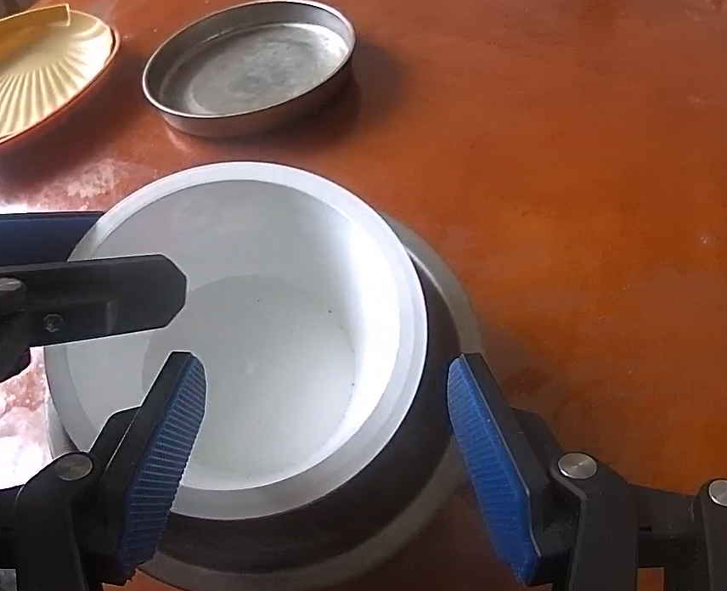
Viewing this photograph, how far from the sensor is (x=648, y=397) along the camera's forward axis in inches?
7.55

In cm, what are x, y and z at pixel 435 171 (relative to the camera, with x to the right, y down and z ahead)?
(3.7, -6.3, 26.2)

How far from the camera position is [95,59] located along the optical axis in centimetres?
31.0

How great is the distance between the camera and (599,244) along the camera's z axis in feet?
0.764

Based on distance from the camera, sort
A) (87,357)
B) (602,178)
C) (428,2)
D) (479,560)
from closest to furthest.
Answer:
1. (87,357)
2. (479,560)
3. (602,178)
4. (428,2)

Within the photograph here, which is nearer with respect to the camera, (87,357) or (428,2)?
(87,357)

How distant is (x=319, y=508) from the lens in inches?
5.12

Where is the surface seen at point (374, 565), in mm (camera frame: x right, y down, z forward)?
(4, 73, 127)

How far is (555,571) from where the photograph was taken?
0.069 m

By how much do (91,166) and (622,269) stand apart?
0.982 ft

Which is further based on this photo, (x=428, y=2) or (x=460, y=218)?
(x=428, y=2)

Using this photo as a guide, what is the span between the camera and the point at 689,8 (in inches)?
14.20

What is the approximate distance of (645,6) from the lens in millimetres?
359

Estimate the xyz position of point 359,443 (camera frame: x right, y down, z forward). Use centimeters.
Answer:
(-0.1, 3.7, 12.8)

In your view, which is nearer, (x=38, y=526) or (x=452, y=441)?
(x=38, y=526)

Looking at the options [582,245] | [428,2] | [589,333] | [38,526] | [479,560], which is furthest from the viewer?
[428,2]

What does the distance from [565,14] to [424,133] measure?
0.639 ft

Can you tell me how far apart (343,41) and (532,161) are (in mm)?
150

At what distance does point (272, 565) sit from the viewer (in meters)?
0.127

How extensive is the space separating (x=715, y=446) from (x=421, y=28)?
0.320 m

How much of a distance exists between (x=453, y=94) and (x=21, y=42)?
0.341 meters

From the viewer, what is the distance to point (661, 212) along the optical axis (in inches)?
9.50

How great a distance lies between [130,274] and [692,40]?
0.439m
